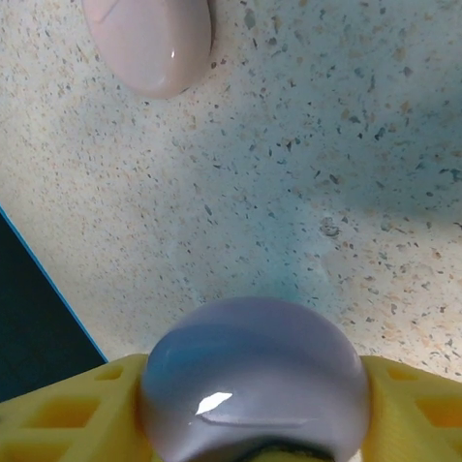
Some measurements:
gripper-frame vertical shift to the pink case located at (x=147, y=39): up by 75 millimeters
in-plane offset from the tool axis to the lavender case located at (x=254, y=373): left by 1 millimeter, up by 20 millimeters
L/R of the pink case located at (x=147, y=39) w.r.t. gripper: left
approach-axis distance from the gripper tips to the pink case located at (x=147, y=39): 61 millimeters
